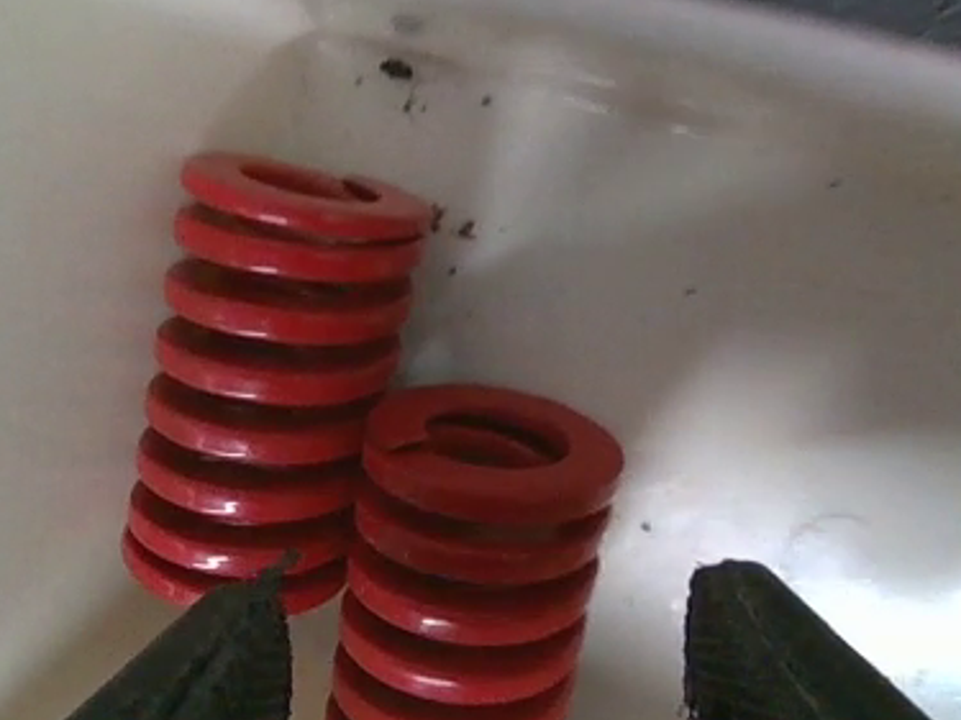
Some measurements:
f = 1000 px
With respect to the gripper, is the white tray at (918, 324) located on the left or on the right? right
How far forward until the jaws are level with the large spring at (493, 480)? ~1.5 cm
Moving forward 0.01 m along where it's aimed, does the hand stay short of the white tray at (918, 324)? yes
